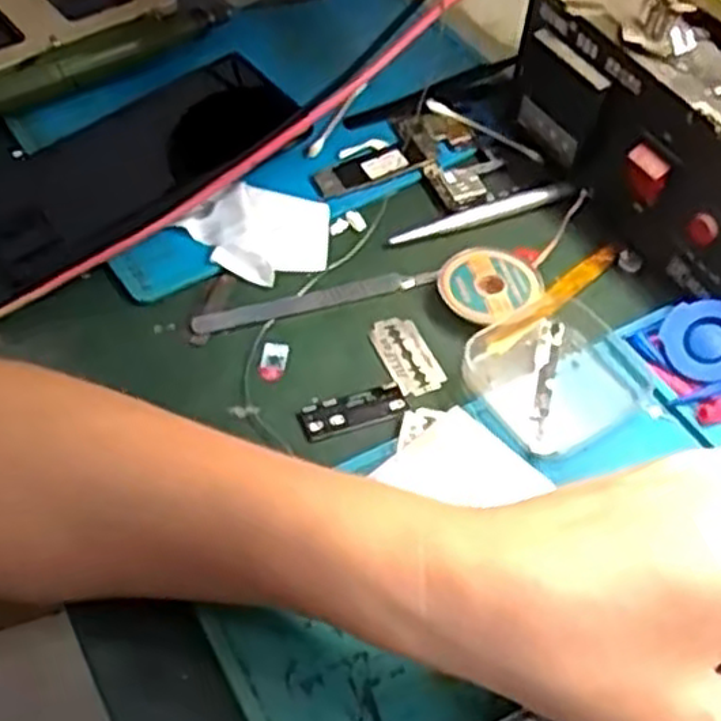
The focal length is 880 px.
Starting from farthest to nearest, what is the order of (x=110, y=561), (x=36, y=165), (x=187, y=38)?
1. (x=187, y=38)
2. (x=36, y=165)
3. (x=110, y=561)

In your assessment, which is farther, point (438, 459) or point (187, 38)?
point (187, 38)

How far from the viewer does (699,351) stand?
14.68 inches

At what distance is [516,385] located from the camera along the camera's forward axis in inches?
14.61

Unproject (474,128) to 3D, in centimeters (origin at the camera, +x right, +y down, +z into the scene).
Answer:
(6.0, -12.2, 47.5)

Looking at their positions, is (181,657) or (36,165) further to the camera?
(36,165)

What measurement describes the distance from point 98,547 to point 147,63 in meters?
0.32

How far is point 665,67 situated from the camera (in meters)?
0.37

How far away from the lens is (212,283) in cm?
40.6

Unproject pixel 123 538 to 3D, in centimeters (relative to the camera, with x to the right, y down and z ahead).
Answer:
(-7.3, 5.4, 26.2)

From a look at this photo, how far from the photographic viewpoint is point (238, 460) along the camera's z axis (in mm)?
268

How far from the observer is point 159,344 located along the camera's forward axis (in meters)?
0.38

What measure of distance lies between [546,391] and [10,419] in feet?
0.69

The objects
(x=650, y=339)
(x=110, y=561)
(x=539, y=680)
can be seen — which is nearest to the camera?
(x=539, y=680)

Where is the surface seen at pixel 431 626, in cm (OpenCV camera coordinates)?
(1.9, 7.2, 23.3)

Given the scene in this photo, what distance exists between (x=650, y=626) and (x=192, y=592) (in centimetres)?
13.7

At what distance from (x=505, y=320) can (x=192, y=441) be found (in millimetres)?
168

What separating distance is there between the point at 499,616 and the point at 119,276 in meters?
0.25

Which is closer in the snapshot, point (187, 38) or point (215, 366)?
point (215, 366)

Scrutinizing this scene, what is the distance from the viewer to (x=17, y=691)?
0.99 meters

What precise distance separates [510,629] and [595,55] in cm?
26.6

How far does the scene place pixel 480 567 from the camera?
23.5 cm

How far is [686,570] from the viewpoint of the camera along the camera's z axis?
0.23 meters
